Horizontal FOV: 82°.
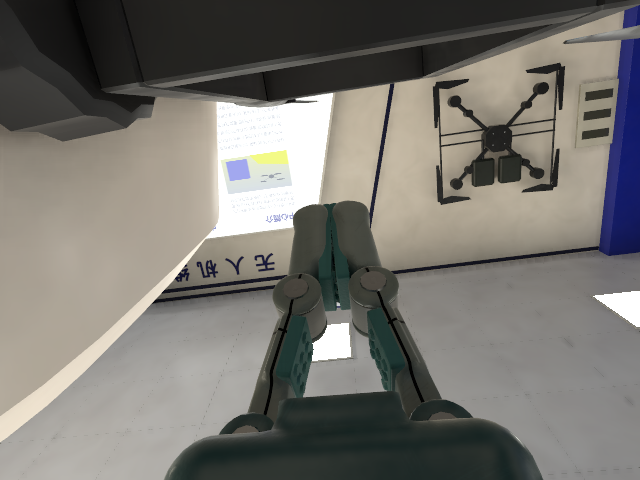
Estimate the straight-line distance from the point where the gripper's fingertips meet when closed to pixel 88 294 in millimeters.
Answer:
104

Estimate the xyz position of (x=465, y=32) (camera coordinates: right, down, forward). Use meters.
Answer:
(0.036, -0.052, 0.092)

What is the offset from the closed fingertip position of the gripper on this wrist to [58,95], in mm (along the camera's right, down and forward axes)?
(-69, -36, -29)

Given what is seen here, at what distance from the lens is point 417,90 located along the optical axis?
3.945m

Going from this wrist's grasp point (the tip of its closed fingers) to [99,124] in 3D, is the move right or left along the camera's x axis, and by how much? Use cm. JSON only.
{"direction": "left", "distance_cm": 7.0}

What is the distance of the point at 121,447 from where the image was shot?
8.688 ft

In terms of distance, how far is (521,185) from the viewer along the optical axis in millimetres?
4245

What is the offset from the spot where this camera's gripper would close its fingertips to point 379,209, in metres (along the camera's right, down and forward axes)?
(0.704, -0.363, 4.264)

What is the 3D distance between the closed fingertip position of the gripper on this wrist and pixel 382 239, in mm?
4451

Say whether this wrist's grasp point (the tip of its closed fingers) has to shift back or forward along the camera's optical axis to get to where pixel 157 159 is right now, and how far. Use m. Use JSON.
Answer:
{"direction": "forward", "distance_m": 0.080}

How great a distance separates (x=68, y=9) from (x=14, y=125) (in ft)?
0.109

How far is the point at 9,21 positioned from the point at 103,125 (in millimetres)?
36

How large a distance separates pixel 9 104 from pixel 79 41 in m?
0.023

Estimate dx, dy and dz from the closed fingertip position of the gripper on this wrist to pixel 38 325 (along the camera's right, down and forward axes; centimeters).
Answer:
(-10.1, 2.9, 0.7)

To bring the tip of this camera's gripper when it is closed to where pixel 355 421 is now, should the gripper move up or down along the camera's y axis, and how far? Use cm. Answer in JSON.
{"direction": "down", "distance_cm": 2.9}

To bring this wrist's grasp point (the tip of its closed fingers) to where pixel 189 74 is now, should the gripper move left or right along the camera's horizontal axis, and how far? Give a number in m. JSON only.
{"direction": "left", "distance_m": 0.039}

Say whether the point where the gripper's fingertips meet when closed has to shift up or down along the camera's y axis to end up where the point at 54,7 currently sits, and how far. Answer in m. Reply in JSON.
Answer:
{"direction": "up", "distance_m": 0.056}

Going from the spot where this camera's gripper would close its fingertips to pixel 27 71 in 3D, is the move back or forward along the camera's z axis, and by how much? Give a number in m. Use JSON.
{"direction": "back", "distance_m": 0.038}

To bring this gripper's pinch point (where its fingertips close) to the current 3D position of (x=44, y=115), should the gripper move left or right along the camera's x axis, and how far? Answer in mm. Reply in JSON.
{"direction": "left", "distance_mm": 76}

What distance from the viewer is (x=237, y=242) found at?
179.95 inches
